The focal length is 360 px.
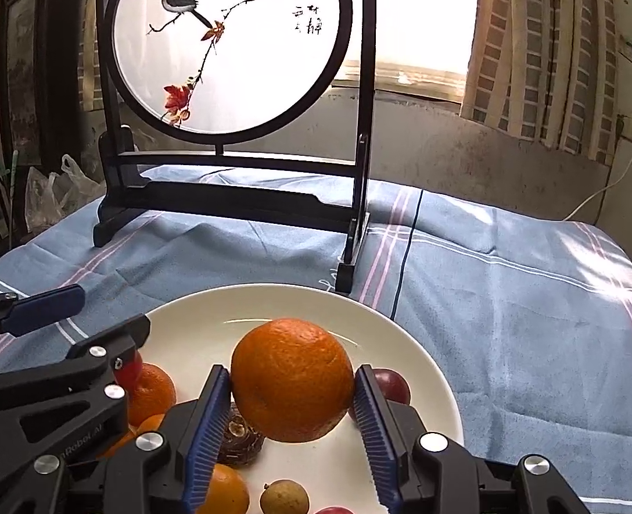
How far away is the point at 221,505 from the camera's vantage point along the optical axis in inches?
5.56

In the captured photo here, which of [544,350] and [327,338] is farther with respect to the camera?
[544,350]

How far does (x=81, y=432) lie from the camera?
78 mm

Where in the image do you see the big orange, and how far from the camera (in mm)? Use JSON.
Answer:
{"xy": [292, 379], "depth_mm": 104}

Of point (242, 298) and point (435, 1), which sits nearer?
point (242, 298)

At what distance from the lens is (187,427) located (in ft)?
0.26

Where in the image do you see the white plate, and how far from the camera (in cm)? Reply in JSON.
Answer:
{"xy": [431, 382], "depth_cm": 22.3}

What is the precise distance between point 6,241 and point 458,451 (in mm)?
2281

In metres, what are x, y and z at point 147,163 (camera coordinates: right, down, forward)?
(-0.220, -0.128, 0.427)

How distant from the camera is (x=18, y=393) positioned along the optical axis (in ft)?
0.27

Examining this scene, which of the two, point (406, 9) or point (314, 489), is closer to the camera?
point (314, 489)

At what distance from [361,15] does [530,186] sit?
33.36 inches

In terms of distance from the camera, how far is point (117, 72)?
35.6 cm

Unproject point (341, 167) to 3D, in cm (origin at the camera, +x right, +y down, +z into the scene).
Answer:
(2.8, -9.6, 37.5)

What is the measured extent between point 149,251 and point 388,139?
0.82m

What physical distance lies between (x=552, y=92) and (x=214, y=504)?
3.154 feet

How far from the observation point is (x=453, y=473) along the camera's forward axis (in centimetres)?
6.4

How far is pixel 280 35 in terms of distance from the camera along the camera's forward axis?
1.070 feet

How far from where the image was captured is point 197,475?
2.74 inches

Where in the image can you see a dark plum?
(390,385)
